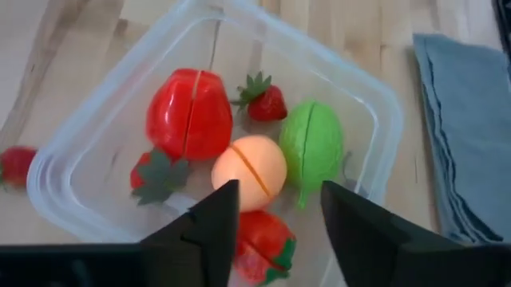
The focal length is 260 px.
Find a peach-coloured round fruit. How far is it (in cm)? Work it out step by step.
Location: (251, 163)
Edges: (227, 149), (276, 195)
Apparent size = sqrt((276 - 227)**2 + (195 - 149)**2) = 67 px
Physical size ~ 4.2 cm
Depth = focal length * physical size / apparent size = 260 * 4.2 / 67 = 16.3 cm
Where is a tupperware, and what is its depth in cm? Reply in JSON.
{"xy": [219, 36], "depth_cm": 24.4}
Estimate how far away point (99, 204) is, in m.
0.179
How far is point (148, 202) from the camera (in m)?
0.170
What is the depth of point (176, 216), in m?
0.188
